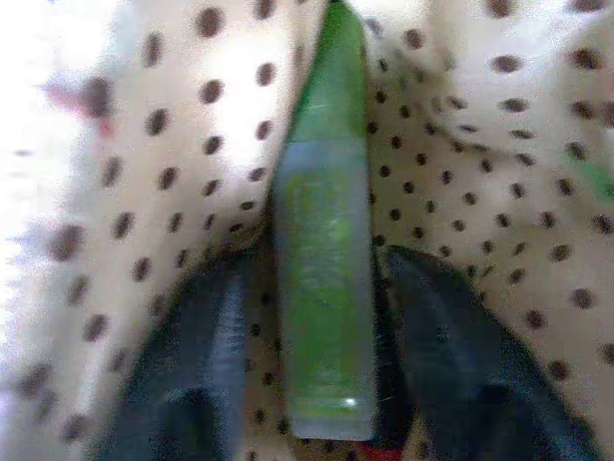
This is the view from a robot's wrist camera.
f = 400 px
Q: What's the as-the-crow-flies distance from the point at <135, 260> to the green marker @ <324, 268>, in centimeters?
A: about 4.2 cm
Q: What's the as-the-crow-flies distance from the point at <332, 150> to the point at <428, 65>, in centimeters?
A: about 2.7 cm
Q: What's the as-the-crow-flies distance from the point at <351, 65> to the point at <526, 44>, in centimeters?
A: about 3.5 cm
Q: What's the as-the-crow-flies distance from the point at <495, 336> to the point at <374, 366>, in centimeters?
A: about 3.3 cm
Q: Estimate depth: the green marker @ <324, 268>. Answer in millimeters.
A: about 92 mm
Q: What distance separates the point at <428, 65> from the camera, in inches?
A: about 3.2 in
